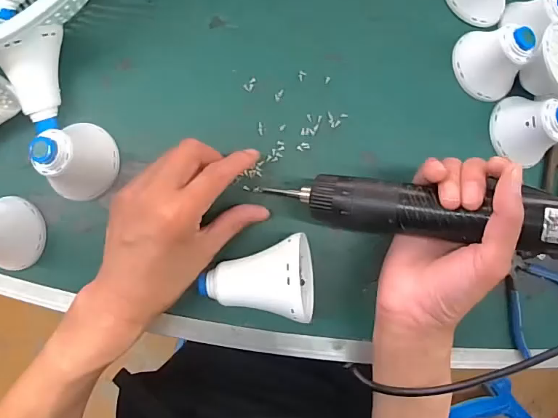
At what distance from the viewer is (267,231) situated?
35.7cm

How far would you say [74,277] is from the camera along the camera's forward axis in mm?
344

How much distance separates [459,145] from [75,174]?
328 millimetres

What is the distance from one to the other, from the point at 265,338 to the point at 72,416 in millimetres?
173

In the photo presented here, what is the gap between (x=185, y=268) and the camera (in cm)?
29.9

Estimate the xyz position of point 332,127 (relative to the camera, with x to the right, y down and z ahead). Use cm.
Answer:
(4.5, -6.5, 35.9)

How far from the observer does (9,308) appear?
3.631ft

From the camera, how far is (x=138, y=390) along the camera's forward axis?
422 mm

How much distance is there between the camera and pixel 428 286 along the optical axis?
0.270 metres

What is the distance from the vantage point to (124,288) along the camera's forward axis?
28.2 centimetres

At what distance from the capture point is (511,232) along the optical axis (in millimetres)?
241

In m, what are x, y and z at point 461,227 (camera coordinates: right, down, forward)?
(0.118, 0.013, 0.271)

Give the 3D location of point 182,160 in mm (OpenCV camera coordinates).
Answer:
(-65, -33, 293)

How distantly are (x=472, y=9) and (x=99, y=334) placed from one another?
16.14 inches

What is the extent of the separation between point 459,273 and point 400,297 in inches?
1.83

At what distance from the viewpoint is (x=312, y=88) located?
36.1cm

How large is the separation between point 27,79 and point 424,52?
0.340 metres
